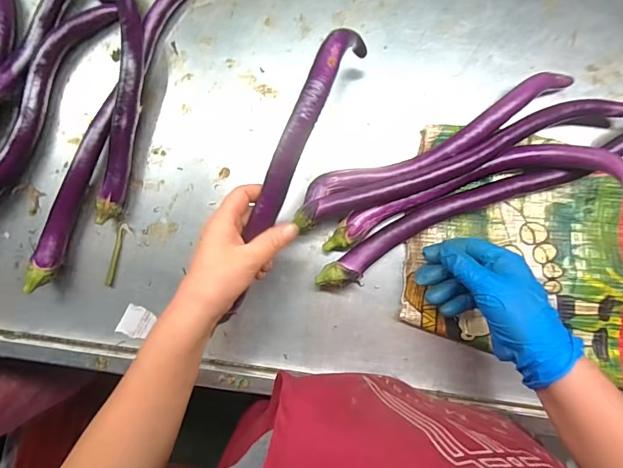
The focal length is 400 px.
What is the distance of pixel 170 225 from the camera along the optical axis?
459mm

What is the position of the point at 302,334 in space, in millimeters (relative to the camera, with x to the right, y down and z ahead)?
(-12, 110, 452)

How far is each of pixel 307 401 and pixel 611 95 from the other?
44.8cm

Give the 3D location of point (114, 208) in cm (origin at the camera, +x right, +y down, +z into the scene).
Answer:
(-22.4, -3.0, 44.3)

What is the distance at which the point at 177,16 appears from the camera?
0.46m

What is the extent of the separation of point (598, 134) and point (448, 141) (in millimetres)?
187

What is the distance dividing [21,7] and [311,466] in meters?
0.59

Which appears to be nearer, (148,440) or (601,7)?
(148,440)

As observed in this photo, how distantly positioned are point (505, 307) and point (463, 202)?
12.5cm

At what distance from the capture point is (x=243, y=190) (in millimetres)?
353

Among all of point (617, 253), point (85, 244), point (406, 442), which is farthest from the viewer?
point (85, 244)

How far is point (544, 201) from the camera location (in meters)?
0.43

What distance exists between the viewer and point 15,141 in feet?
1.48

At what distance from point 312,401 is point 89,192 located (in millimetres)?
367

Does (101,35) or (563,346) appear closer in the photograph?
(563,346)

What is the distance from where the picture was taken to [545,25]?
440 mm

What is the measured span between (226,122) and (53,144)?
0.21 meters

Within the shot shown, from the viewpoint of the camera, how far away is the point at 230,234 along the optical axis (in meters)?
0.34

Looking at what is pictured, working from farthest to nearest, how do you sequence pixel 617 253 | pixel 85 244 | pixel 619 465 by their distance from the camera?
pixel 85 244 > pixel 617 253 > pixel 619 465

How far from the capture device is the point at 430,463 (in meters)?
0.22

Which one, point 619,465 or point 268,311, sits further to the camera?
point 268,311

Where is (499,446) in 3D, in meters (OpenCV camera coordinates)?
(0.115, 0.130, 0.261)

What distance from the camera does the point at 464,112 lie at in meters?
0.43
